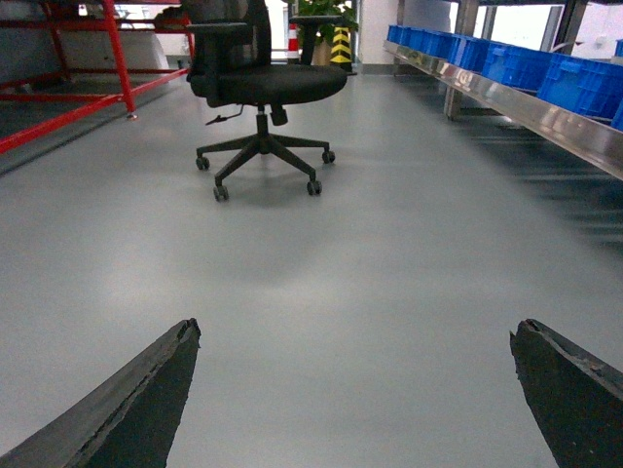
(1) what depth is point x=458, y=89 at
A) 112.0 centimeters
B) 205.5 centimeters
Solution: B
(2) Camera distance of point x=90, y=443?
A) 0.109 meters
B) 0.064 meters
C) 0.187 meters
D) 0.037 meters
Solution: B
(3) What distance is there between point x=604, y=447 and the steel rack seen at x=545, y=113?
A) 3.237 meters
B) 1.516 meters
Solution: B
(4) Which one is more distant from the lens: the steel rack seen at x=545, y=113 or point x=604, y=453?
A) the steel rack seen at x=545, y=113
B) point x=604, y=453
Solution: A
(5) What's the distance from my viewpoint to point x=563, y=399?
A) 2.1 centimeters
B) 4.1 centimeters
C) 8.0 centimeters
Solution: C
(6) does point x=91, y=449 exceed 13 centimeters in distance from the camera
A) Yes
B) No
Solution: B
